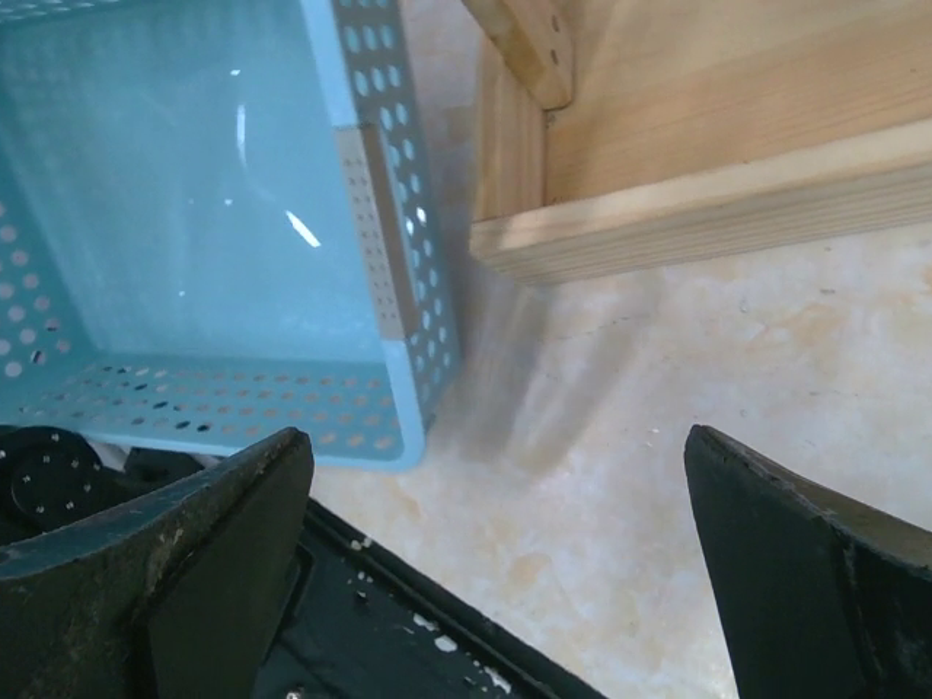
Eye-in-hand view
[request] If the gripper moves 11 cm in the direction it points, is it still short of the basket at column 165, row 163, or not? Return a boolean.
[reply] True
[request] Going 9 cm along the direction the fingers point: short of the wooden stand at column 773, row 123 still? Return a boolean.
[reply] True
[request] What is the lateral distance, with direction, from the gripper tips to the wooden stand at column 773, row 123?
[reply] 12.0 cm to the right
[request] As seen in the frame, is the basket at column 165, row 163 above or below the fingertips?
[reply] Above
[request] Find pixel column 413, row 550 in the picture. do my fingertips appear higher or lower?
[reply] Higher
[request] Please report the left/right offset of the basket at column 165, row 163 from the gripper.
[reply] 18.6 cm to the left
